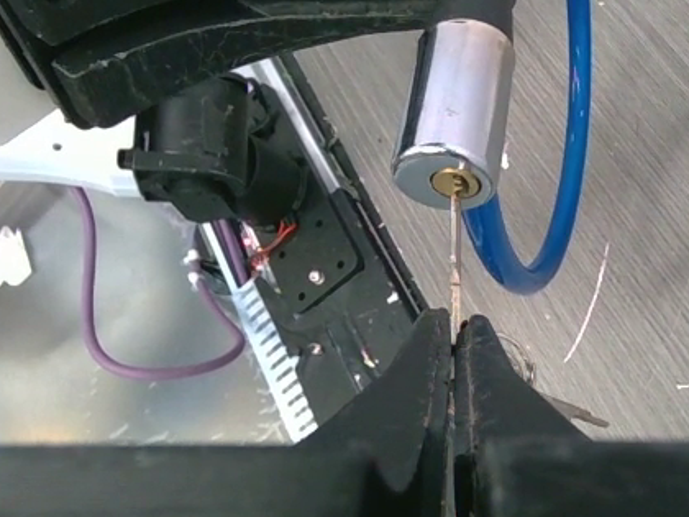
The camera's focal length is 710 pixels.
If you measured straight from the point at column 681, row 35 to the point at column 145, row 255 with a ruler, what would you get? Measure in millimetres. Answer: 479 millimetres.
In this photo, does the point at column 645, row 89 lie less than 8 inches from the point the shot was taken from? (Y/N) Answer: N.
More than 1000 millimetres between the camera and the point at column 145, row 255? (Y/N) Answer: N.
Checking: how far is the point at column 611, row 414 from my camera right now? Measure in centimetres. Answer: 40.7 centimetres.
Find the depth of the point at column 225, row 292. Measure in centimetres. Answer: 60.0 centimetres.
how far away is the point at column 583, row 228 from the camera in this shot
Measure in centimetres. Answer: 43.8 centimetres.
